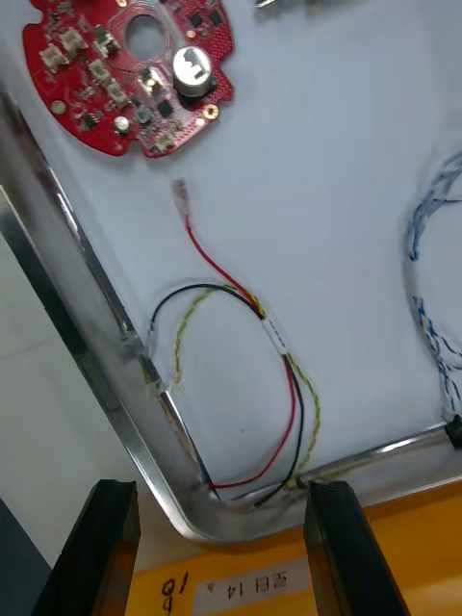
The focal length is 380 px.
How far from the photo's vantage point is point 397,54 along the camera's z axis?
17.0 centimetres

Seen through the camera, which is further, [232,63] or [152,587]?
[152,587]

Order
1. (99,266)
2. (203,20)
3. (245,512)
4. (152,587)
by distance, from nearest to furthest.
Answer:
(203,20) < (99,266) < (245,512) < (152,587)

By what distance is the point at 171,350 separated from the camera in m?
0.217

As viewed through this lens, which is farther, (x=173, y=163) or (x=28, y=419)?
(x=28, y=419)

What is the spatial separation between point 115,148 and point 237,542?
0.224 metres

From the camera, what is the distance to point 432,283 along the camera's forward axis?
0.657ft

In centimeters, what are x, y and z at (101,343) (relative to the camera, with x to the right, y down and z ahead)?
(-6.3, 1.8, 19.7)

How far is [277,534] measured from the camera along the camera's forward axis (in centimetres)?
21.8

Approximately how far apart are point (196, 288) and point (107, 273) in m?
0.049

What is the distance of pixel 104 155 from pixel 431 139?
0.159m

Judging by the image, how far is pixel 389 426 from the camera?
0.225 m

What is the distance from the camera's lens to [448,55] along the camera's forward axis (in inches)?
6.69

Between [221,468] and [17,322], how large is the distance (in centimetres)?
15.1

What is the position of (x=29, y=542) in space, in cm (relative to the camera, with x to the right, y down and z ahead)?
(-14.0, 17.0, 27.2)

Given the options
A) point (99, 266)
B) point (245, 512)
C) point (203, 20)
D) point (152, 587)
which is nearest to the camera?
point (203, 20)

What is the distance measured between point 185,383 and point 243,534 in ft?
0.316

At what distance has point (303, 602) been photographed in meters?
0.198

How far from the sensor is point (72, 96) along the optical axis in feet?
0.551

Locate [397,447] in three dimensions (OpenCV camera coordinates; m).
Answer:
(0.104, 0.083, 0.225)

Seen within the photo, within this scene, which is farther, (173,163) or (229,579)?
(229,579)

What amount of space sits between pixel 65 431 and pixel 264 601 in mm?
153

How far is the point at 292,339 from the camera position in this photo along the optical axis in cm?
21.2
